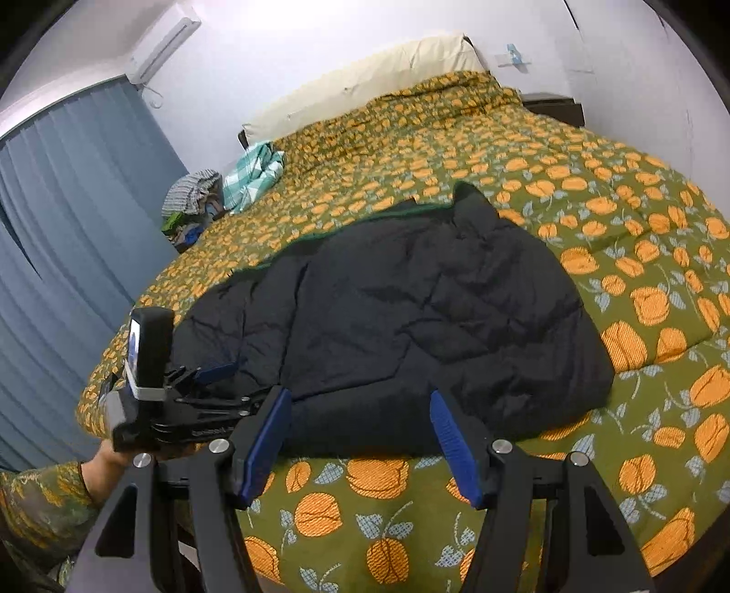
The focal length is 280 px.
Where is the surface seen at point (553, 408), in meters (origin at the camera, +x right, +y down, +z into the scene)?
(0.122, 0.058, 0.139)

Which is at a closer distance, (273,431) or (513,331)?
(273,431)

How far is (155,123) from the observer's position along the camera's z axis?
5.067 ft

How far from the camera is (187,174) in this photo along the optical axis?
6.158ft

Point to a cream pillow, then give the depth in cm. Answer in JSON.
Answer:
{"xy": [365, 77], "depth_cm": 117.7}

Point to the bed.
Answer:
(616, 237)

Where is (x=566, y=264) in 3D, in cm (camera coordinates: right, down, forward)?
(21.8, -5.4, 23.4)

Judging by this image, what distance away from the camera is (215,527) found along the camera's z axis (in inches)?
1.69

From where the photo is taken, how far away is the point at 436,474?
0.529ft

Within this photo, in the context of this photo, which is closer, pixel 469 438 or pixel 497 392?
pixel 469 438

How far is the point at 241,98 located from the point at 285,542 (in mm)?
2281

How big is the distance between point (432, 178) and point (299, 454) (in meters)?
0.555

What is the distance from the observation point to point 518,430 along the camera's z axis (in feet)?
0.488

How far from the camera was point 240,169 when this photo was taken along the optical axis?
141.5cm

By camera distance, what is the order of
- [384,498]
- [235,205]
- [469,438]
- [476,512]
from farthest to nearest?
1. [235,205]
2. [384,498]
3. [476,512]
4. [469,438]

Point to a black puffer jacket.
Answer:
(410, 319)

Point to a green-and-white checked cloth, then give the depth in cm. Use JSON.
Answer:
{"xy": [252, 175], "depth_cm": 140.2}

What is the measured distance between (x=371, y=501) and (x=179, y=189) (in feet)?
8.258

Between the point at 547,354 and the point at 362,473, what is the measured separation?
0.151 meters

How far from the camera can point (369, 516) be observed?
0.152m

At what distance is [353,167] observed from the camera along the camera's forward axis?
3.003 ft

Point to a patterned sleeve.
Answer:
(41,501)
